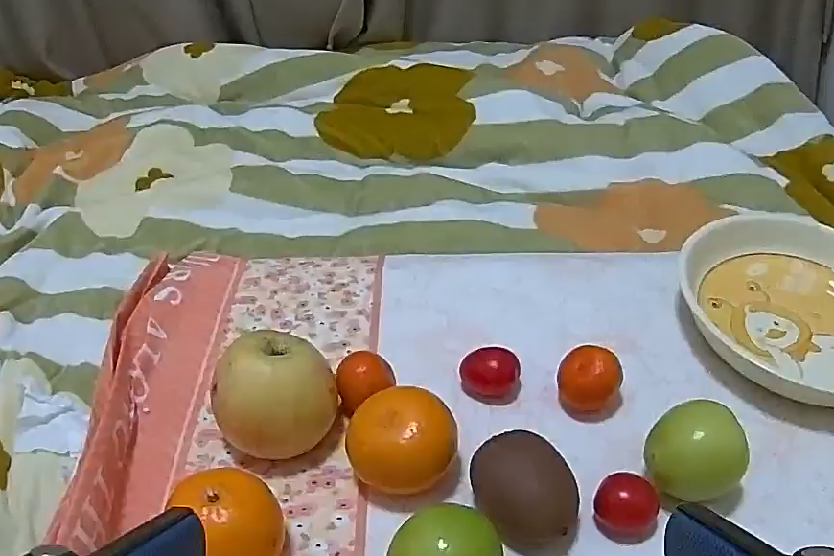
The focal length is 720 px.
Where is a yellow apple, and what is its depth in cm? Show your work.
Pixel: (274, 394)
Edges: (275, 331), (275, 460)
Size in the image = 460 − 331 = 129 px
Physical size ≈ 7.2 cm
Distance from the camera = focal length × physical size ÷ size in the image = 720 × 7.2 ÷ 129 = 40.2 cm
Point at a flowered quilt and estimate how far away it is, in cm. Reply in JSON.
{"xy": [349, 145], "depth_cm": 106.5}
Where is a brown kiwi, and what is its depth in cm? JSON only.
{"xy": [523, 488], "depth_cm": 34.6}
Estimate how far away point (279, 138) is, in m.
1.070
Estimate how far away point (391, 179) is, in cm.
98.2
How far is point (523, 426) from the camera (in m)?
0.416
